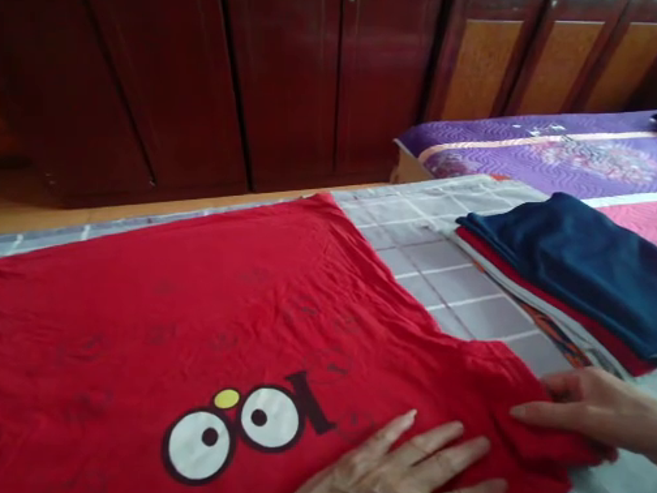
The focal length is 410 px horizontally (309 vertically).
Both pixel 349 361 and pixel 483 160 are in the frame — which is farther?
pixel 483 160

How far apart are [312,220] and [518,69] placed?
1536mm

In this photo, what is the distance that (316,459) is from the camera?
307 millimetres

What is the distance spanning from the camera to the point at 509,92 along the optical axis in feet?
5.335

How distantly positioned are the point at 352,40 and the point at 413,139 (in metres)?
0.531

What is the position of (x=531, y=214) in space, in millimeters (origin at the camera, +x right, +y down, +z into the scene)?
(262, -55, 504)

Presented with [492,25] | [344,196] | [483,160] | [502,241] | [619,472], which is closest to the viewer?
[619,472]

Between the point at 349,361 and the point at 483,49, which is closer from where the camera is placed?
the point at 349,361

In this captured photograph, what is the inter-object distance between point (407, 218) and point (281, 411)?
13.87 inches

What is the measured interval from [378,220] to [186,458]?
39.0 centimetres

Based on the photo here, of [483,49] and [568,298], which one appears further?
[483,49]

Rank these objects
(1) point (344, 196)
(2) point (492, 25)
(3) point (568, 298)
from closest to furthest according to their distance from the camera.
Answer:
(3) point (568, 298), (1) point (344, 196), (2) point (492, 25)

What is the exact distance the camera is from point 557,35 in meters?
1.425

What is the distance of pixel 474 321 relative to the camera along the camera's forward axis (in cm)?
41.5

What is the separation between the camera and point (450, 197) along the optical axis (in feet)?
1.994

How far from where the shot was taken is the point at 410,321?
0.404 meters

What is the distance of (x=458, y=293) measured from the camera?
0.444 meters

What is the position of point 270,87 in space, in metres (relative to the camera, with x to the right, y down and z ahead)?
(-0.203, -0.767, 1.441)

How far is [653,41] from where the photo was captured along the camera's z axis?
59.58 inches

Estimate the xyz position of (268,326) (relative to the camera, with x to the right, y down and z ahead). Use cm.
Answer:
(-5.6, 10.1, 40.5)

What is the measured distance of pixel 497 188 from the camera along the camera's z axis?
2.074ft

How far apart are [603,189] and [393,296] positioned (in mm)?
880

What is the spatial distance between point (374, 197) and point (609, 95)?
1.824 m
